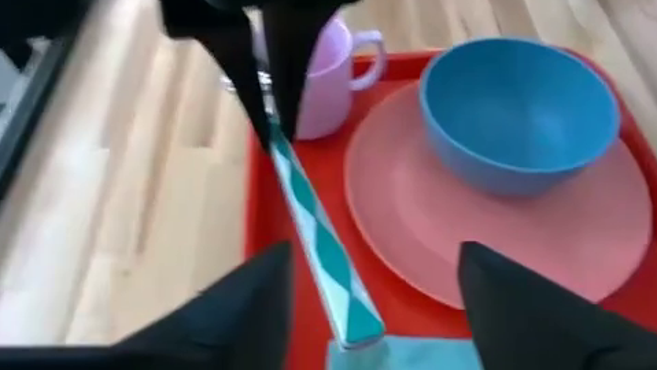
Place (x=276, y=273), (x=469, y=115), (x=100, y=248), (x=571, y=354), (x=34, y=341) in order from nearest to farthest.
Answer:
(x=571, y=354), (x=276, y=273), (x=34, y=341), (x=100, y=248), (x=469, y=115)

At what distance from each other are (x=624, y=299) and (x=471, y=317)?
309 mm

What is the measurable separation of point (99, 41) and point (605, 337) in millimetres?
606

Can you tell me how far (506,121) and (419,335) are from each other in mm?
221

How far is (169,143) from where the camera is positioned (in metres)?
0.446

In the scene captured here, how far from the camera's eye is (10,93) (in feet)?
5.779

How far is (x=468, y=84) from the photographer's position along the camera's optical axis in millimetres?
412

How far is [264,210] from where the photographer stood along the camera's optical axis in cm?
37.9

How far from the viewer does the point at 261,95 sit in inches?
7.65

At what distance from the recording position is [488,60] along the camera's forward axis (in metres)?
0.406

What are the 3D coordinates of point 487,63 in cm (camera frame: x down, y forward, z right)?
(-11.2, 40.6, 14.8)

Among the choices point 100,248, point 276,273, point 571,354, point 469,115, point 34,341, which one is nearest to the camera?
point 571,354

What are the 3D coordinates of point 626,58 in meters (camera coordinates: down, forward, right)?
(-0.141, 0.478, 0.330)

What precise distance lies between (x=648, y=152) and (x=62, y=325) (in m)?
0.507

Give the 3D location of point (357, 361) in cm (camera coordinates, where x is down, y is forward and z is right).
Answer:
(12.4, 31.1, 2.0)

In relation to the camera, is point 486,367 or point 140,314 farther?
point 140,314

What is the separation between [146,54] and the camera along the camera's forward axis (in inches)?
20.62

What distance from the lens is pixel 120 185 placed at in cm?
42.0

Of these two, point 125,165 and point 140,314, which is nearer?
point 140,314

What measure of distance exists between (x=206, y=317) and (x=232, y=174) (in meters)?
0.361

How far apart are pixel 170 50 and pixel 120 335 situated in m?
0.330

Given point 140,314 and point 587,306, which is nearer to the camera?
point 587,306

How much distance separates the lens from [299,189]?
0.620 feet
